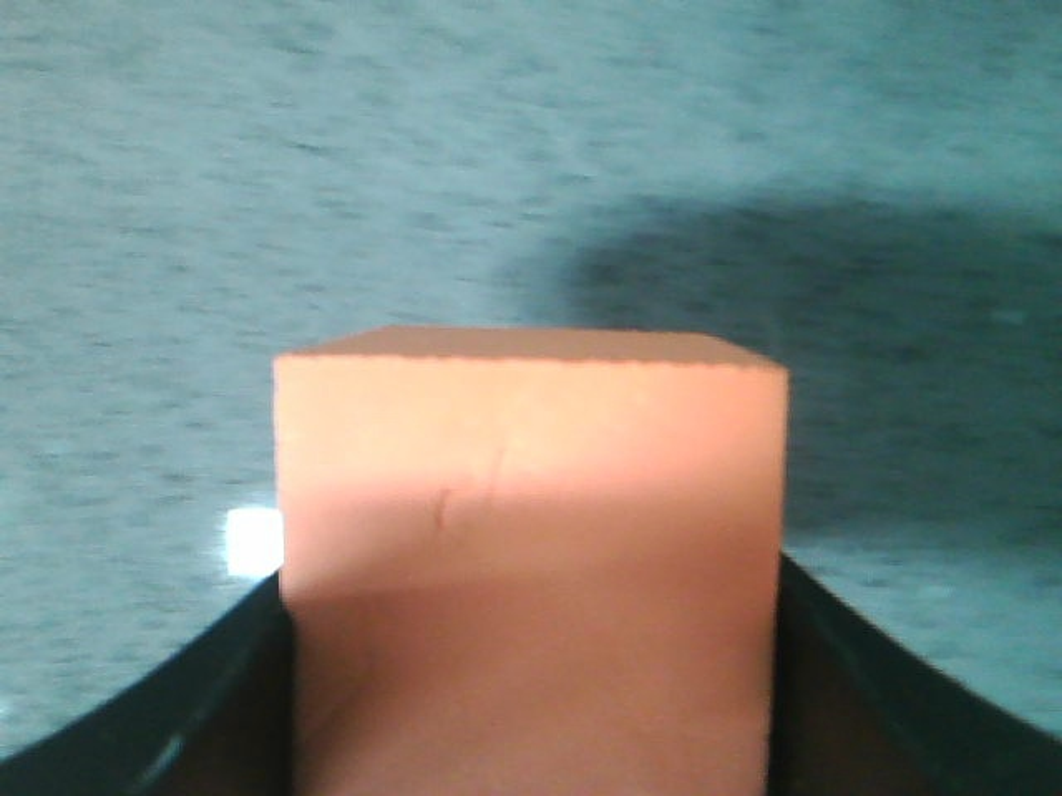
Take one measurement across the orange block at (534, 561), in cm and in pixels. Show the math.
True size ≈ 5.8 cm
Opposite edges: (286, 561), (777, 561)
Apparent size = 777 - 286 = 491 px
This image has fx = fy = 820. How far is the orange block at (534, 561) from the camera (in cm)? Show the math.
Distance from the camera = focal length × true size / apparent size = 820 × 5.8 / 491 = 9.7 cm
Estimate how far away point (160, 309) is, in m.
0.203
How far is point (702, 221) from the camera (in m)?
0.179
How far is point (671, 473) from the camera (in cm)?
9.5
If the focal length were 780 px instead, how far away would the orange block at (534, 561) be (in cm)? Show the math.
Distance from the camera = focal length × true size / apparent size = 780 × 5.8 / 491 = 9.2 cm
